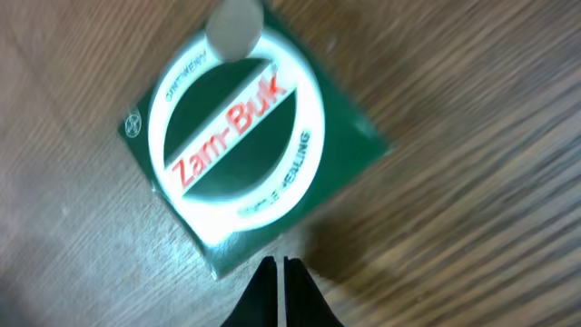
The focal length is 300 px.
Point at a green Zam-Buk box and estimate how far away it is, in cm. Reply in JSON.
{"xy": [251, 140], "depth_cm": 8.1}
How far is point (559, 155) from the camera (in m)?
0.077
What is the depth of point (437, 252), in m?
0.090
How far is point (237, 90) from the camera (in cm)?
8.1
